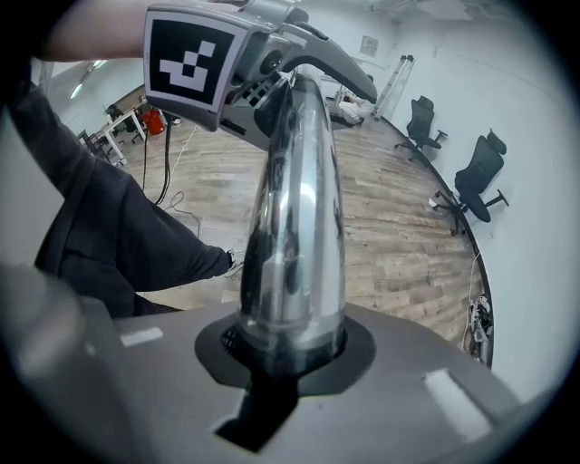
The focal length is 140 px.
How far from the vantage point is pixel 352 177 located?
1273 millimetres

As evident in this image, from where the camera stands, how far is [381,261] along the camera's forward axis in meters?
0.850

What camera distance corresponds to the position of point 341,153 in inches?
59.03

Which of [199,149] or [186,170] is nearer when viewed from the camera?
[186,170]

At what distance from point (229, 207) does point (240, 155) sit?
73.4cm

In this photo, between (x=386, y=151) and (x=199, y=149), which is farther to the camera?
(x=386, y=151)

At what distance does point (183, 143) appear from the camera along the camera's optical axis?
1.539 m

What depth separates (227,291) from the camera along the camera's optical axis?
0.714 metres

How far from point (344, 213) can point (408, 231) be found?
2.062 ft

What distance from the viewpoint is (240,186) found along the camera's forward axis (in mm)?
1120

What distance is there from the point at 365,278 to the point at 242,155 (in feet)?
5.270

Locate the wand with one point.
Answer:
(294, 227)

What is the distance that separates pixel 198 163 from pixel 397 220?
6.812ft

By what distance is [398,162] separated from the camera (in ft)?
5.184

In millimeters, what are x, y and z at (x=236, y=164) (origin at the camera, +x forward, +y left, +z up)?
(1275, 547, 636)

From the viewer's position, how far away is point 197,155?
1.364m

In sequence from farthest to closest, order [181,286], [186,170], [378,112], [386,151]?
[378,112]
[386,151]
[186,170]
[181,286]

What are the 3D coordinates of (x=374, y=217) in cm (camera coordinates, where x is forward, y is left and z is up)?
(104.1, -70.7, 8.4)
